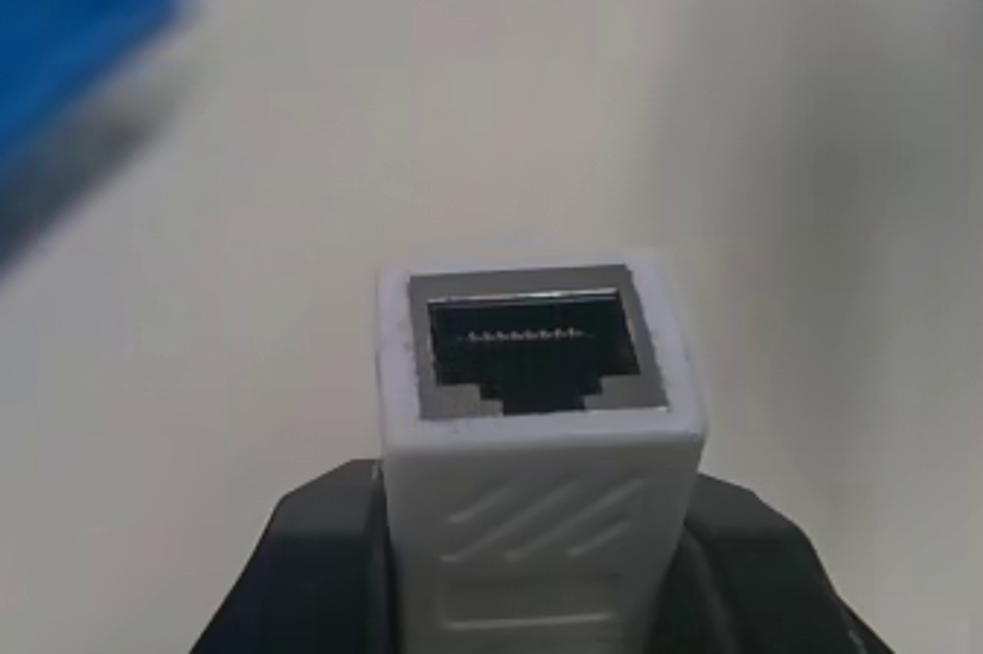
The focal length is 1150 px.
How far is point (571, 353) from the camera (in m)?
0.078
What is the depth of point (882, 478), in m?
0.162
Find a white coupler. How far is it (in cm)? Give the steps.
Location: (539, 475)
Endpoints: (389, 495), (697, 479)
Apparent span = sqrt((697 - 389)^2 + (495 - 479)^2) = 308 px
Physical span: about 2.0 cm
Distance = focal length * physical span / apparent span = 1150 * 2.0 / 308 = 7.5 cm
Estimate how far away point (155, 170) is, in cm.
19.7
